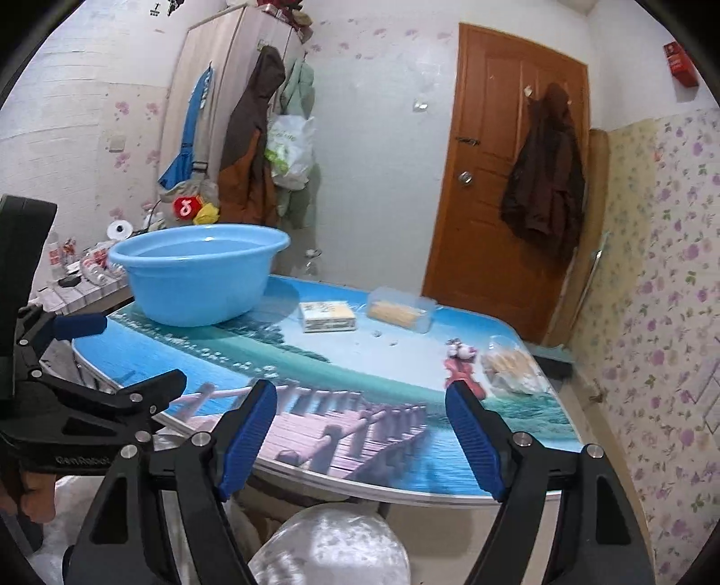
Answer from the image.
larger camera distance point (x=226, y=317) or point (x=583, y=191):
Point (x=583, y=191)
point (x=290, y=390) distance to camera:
224mm
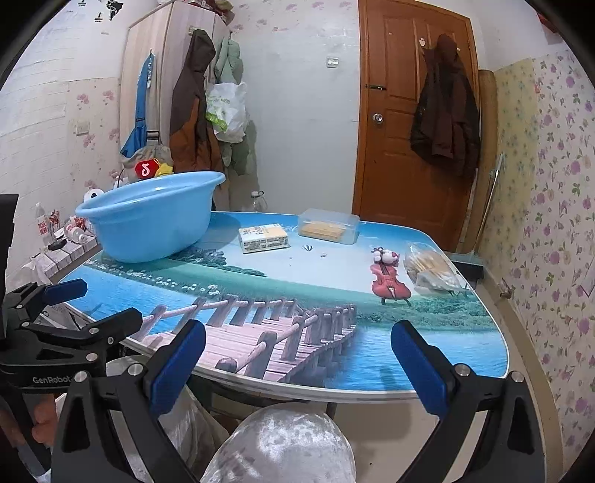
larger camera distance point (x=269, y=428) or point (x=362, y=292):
Point (x=362, y=292)
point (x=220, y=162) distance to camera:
1171mm
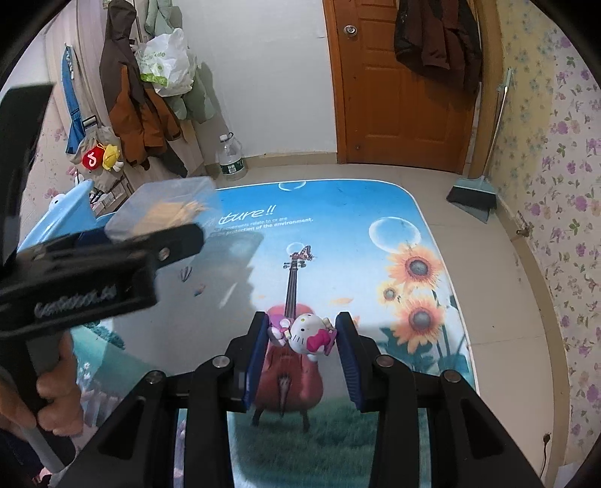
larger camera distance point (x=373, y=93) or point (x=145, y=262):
Point (x=373, y=93)
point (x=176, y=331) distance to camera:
153mm
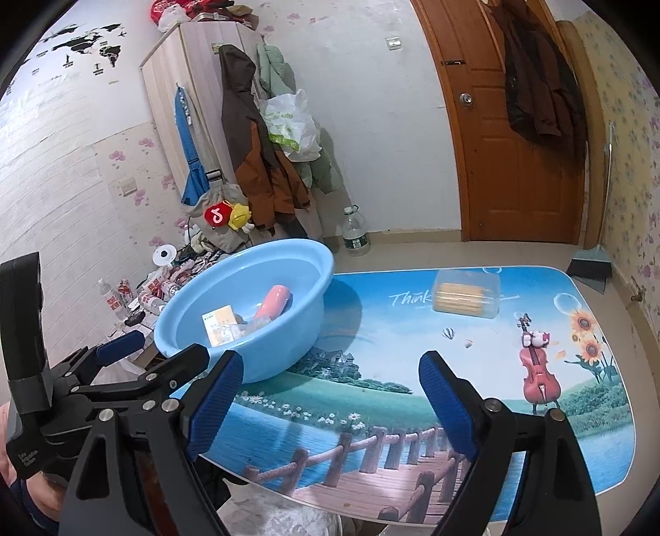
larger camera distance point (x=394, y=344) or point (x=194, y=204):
Point (x=194, y=204)
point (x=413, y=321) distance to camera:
309mm
